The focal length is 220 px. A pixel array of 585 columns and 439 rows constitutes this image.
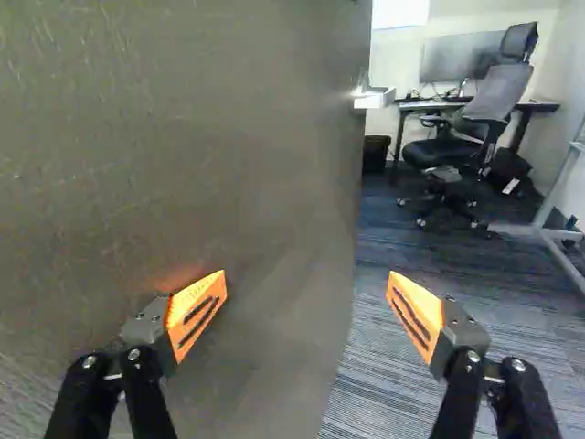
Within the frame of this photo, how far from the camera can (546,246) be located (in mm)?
1388

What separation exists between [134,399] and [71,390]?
30 millimetres

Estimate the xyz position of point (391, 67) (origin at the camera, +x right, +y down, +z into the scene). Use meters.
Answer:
(0.961, -1.710, 2.271)

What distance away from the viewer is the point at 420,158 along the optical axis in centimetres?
152.7

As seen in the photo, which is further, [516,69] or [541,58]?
[541,58]

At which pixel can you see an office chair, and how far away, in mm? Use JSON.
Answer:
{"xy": [447, 151], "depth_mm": 1514}

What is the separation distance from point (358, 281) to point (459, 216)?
1134 millimetres

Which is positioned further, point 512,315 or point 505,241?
point 505,241

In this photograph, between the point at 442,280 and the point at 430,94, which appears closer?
the point at 442,280

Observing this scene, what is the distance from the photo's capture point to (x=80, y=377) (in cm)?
9.5

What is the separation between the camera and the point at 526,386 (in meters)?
0.089

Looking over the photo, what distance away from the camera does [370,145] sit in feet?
8.479

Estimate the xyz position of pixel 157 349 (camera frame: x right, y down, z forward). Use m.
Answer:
(-0.073, 0.062, 0.112)

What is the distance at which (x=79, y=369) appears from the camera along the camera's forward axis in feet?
0.323

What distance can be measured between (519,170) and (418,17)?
1.701 m

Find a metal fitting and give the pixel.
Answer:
[373, 98]

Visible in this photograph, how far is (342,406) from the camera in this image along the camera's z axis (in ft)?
2.664

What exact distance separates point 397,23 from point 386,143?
110.6cm

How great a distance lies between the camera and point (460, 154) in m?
1.447
